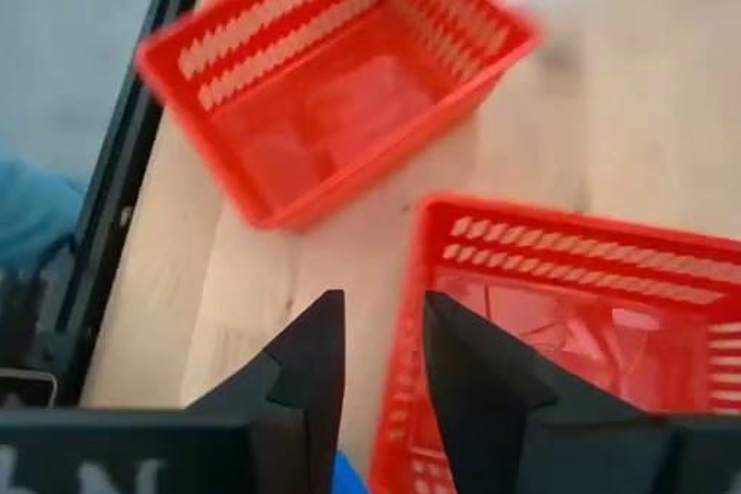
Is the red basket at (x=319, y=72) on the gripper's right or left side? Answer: left
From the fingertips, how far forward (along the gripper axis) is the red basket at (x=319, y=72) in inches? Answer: approx. 7.8 inches
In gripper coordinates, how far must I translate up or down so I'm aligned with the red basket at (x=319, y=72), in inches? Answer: up by 2.0 inches
